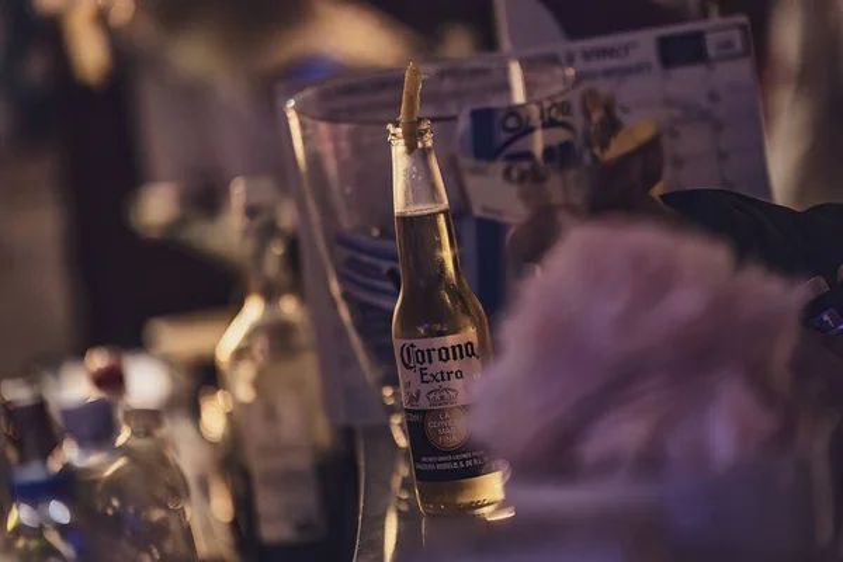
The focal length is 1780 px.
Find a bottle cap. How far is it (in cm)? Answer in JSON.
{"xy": [90, 422], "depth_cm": 125.1}
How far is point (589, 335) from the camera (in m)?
0.82
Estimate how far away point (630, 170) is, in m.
1.11
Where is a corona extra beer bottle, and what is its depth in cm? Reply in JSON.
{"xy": [436, 330], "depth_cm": 98.1}
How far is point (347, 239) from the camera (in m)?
1.18
